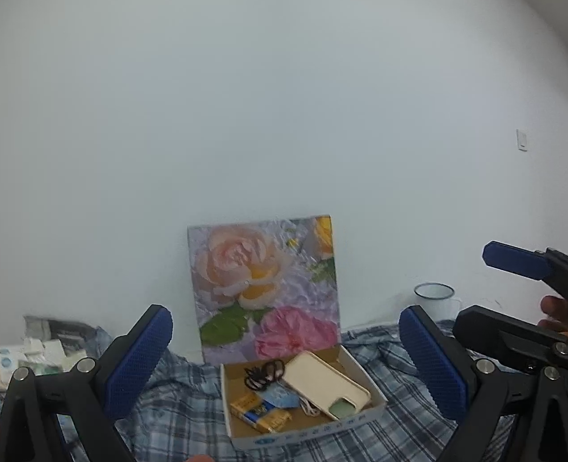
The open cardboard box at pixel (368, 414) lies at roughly 12.9 inches from the camera.
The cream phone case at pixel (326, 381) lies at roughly 15.7 inches from the camera.
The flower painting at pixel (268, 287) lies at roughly 21.2 inches from the camera.
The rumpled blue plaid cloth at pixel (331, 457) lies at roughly 10.9 inches from the camera.
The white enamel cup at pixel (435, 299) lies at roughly 21.6 inches from the camera.
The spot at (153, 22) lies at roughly 17.8 inches from the camera.
